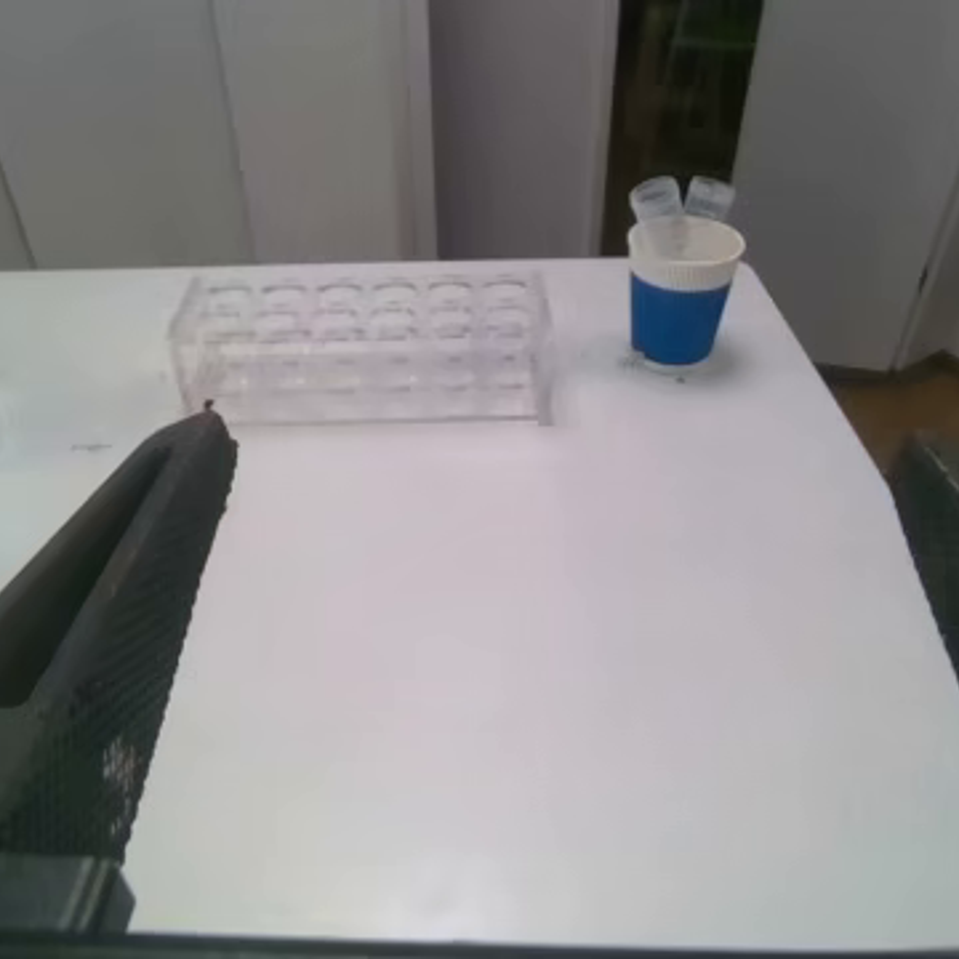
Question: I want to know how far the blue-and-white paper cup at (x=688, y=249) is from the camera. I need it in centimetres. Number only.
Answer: 58.4

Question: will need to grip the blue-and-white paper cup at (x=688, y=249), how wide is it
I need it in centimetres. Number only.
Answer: 6.3

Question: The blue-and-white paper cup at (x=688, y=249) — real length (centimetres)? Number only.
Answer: 9.9

